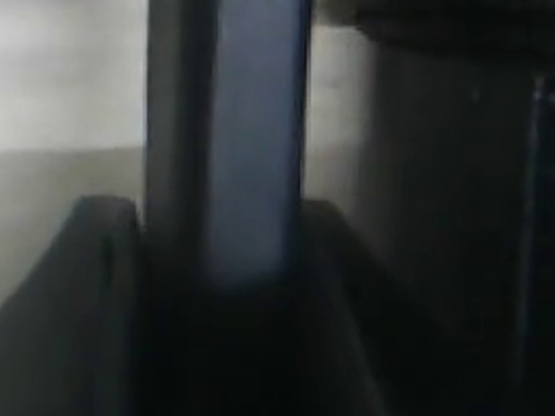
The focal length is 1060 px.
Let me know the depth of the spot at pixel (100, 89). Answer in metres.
0.147 m
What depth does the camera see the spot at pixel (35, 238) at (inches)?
5.9 in
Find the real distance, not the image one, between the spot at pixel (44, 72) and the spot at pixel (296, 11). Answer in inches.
2.2 in
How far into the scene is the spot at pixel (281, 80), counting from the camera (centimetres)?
10.2 cm
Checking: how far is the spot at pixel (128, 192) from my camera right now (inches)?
6.0 in
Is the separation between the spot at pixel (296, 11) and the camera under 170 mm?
Yes
